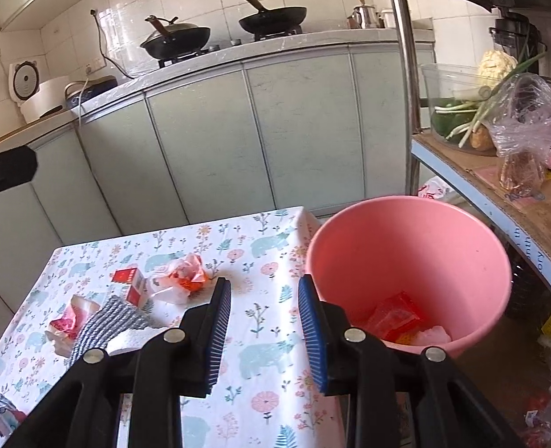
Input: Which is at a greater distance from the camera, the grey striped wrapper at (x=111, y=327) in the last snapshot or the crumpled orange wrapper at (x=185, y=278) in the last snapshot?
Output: crumpled orange wrapper
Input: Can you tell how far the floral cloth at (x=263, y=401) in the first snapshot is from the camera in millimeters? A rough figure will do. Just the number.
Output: 197
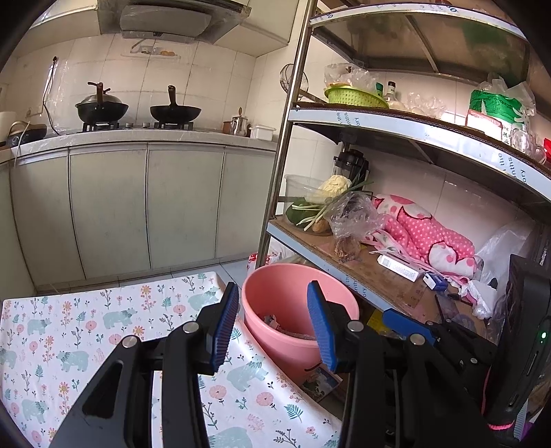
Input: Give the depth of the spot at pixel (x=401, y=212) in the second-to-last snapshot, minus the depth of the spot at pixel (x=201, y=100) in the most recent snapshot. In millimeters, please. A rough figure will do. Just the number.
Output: -935
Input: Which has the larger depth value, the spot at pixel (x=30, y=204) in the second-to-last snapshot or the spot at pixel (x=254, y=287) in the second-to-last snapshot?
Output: spot at pixel (x=30, y=204) in the second-to-last snapshot
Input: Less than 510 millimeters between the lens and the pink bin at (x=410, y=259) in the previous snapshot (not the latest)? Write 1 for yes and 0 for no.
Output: 1
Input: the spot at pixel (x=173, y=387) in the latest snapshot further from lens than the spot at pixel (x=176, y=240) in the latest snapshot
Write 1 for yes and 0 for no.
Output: 0
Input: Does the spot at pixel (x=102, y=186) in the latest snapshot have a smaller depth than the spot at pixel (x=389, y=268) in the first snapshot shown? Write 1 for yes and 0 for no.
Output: 0
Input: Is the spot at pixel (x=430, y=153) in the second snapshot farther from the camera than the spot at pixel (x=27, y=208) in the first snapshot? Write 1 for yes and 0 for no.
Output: 0
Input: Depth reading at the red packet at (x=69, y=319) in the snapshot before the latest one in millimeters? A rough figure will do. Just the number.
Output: 270
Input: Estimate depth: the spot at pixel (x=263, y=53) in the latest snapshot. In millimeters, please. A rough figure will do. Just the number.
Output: 1217
